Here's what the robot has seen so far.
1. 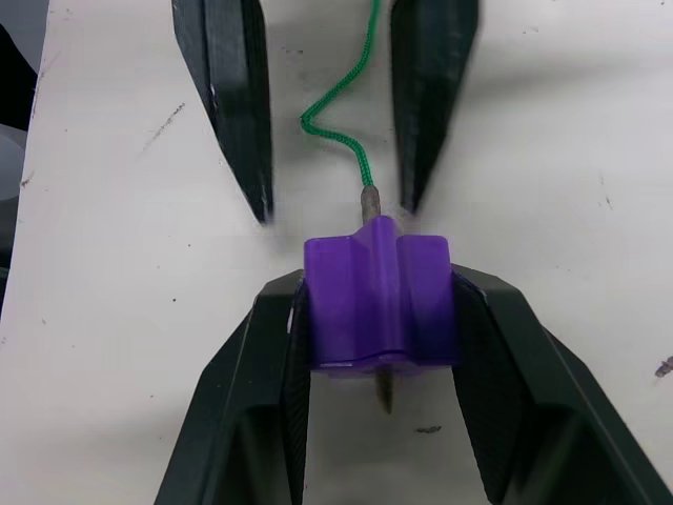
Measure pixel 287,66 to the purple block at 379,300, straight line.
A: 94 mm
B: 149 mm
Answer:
A
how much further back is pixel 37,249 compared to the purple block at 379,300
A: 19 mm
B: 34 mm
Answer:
B
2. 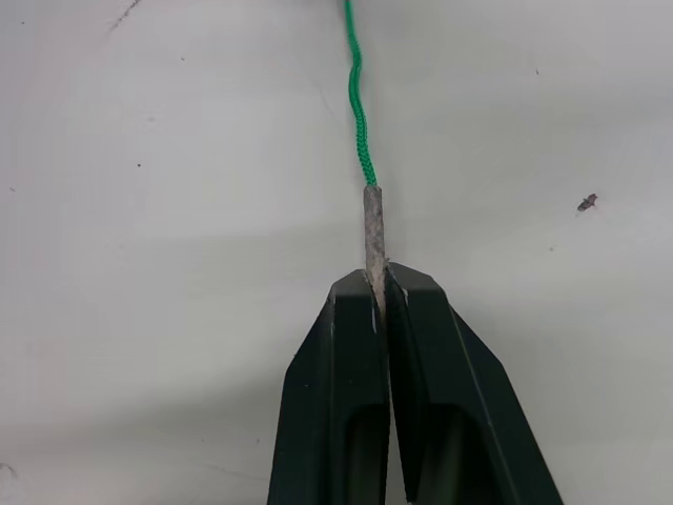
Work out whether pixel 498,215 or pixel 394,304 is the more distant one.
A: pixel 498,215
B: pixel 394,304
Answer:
A
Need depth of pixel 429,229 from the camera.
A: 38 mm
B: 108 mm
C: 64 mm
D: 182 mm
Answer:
B
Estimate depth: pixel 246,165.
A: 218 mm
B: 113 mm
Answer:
B
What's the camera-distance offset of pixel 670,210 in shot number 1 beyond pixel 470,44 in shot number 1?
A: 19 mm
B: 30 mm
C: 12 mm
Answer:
B
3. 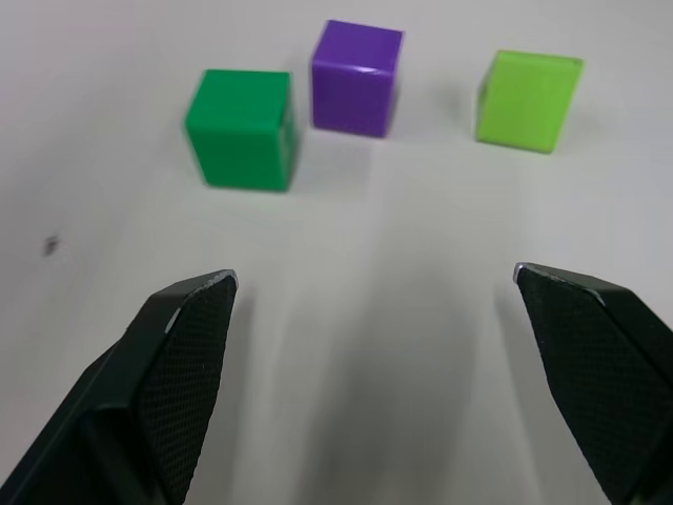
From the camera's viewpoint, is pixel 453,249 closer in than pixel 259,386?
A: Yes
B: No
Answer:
B
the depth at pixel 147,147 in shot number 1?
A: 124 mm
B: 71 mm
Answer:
A
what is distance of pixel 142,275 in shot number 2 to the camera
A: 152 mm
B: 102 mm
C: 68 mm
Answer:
B
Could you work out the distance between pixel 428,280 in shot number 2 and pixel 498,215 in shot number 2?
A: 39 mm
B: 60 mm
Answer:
A
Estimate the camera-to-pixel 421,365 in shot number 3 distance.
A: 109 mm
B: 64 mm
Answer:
A
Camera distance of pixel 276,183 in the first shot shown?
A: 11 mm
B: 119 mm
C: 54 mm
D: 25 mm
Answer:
B
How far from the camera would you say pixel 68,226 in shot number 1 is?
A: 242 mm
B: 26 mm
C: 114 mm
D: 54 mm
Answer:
C
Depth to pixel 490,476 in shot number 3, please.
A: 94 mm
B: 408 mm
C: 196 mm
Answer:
A
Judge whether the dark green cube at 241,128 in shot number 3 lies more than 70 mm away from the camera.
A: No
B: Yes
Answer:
B
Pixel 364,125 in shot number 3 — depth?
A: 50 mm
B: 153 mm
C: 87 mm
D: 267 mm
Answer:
B
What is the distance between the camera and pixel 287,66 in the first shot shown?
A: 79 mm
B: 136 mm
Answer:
B
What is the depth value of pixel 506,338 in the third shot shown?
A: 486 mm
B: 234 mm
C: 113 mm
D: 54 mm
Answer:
C
